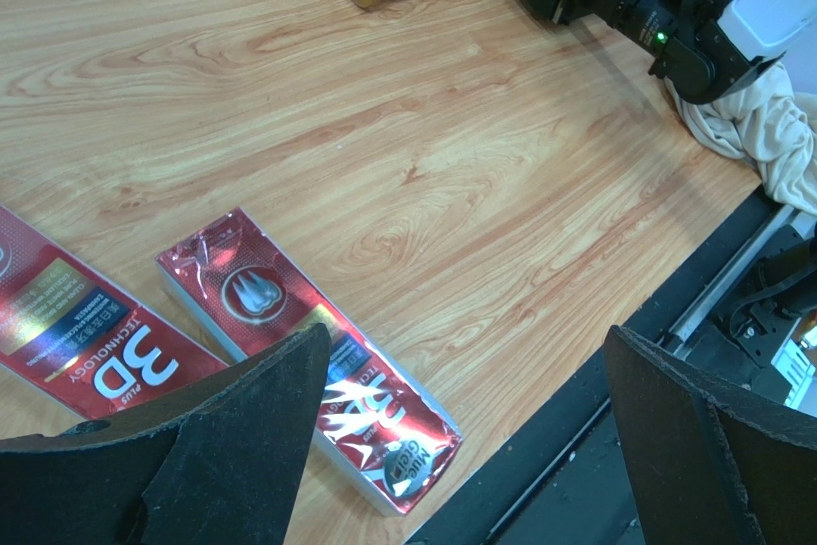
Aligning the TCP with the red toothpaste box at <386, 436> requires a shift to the left.
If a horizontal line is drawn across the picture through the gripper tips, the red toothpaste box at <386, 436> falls below it.
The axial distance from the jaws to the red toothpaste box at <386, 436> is 26 millimeters.
